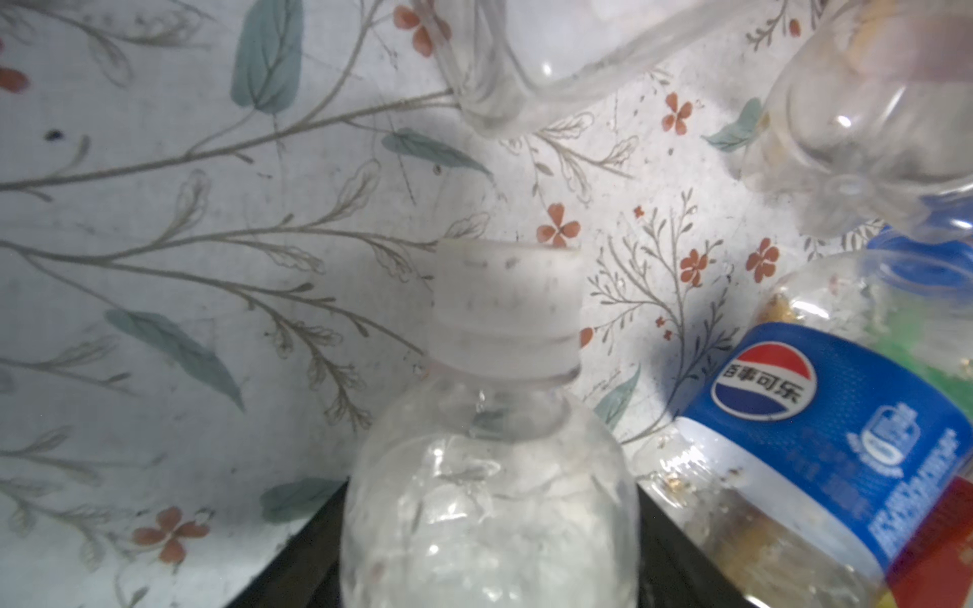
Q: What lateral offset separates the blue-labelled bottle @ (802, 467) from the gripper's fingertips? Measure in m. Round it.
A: 0.08 m right
